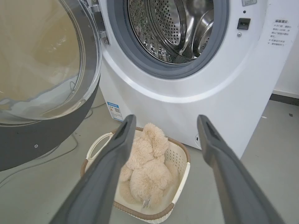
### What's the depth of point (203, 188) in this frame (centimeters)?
Roughly 51.1 centimeters

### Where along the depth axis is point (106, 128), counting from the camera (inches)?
Roughly 31.5 inches

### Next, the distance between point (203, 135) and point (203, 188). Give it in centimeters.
Roughly 51.1 centimeters

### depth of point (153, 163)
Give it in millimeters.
Roughly 481 millimeters

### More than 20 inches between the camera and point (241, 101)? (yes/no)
No

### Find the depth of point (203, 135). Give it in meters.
Roughly 0.092 meters

